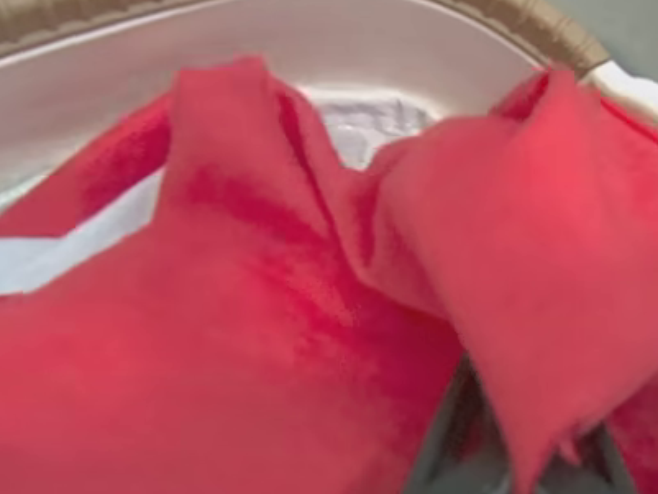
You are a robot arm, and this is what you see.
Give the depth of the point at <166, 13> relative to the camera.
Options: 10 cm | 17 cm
17 cm
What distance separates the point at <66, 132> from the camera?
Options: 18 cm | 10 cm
18 cm
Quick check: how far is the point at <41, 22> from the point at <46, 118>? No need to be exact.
2 cm.
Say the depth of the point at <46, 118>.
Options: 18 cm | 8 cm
18 cm
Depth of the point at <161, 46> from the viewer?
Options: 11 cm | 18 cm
18 cm
